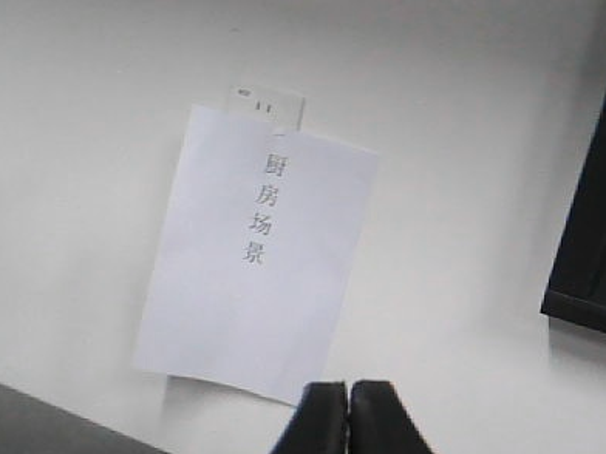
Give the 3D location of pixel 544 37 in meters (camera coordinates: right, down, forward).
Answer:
(0.220, -0.171, 0.685)

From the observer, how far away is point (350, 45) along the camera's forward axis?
76.4 centimetres

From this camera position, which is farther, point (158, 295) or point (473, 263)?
point (158, 295)

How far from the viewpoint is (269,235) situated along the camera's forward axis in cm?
80.5

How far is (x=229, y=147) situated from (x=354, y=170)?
13.3cm

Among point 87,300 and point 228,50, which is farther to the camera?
point 87,300

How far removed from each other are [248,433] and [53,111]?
0.44m

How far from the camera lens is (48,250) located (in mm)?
952

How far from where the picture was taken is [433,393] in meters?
0.77

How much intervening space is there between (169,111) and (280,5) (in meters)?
0.17

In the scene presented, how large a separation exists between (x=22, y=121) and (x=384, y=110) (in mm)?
457

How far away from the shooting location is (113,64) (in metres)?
0.88

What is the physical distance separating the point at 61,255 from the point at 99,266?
57 mm

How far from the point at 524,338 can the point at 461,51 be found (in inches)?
11.10

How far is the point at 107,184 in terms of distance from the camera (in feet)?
2.97

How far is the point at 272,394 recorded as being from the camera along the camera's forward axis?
2.726 feet

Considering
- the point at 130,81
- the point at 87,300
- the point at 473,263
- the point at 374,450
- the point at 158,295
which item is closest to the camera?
the point at 374,450

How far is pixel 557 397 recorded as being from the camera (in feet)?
2.34

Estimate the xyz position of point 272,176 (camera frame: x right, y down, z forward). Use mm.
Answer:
(-30, -51, 797)

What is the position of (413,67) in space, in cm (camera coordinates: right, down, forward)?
(10.8, -15.4, 73.9)

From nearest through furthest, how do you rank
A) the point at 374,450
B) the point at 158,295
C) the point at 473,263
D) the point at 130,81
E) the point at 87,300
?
1. the point at 374,450
2. the point at 473,263
3. the point at 158,295
4. the point at 130,81
5. the point at 87,300

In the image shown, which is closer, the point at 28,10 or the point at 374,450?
the point at 374,450

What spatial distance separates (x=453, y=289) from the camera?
29.35 inches
